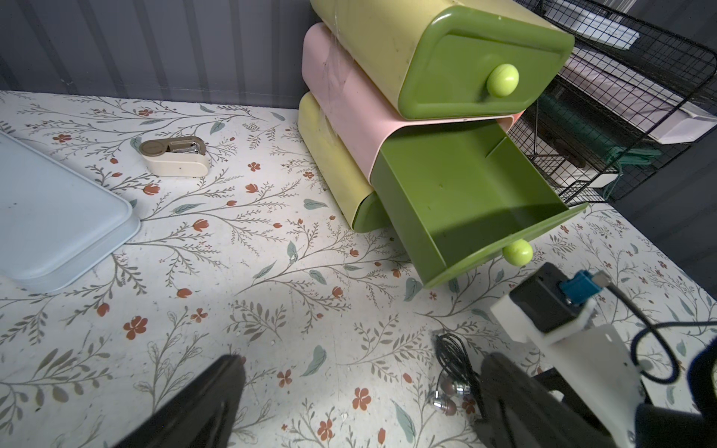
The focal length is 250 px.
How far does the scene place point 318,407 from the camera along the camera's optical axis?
205mm

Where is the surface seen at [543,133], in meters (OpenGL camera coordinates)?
(0.384, 0.174, -0.520)

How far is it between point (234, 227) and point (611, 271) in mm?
569

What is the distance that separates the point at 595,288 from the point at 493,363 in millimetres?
106

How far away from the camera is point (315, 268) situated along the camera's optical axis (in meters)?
0.279

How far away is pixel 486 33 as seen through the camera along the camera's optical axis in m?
0.180

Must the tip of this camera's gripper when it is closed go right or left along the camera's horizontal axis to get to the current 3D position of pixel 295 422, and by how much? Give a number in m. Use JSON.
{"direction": "left", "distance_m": 0.049}

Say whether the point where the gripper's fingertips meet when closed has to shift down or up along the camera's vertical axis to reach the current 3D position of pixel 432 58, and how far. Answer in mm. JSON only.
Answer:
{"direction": "up", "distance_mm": 159}

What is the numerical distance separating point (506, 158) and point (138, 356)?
0.415 m

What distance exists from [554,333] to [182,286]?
296 millimetres

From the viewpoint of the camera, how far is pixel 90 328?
0.199 metres

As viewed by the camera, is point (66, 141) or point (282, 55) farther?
point (282, 55)

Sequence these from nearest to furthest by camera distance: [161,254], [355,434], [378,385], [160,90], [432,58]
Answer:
[432,58] < [355,434] < [378,385] < [161,254] < [160,90]

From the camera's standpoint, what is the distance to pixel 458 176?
309 mm

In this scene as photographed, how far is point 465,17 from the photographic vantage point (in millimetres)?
165

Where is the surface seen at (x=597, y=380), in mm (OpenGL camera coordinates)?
(146, -90, -153)

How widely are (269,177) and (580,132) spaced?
21.63 inches

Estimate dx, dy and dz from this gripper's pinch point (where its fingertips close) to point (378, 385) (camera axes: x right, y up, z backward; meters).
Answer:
(0.018, -0.086, -0.130)

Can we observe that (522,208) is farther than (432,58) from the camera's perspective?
Yes

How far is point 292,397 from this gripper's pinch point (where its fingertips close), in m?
0.147

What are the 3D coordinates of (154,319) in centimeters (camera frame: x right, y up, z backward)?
(-17.3, -7.7, -21.3)

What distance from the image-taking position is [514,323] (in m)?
0.170

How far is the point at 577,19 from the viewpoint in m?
0.445

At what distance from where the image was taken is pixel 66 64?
34.3 centimetres

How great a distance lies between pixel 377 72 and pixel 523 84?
5.97 inches

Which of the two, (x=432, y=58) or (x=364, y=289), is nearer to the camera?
(x=432, y=58)

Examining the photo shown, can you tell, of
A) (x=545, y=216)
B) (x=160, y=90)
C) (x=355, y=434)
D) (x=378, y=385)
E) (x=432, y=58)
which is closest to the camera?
(x=432, y=58)
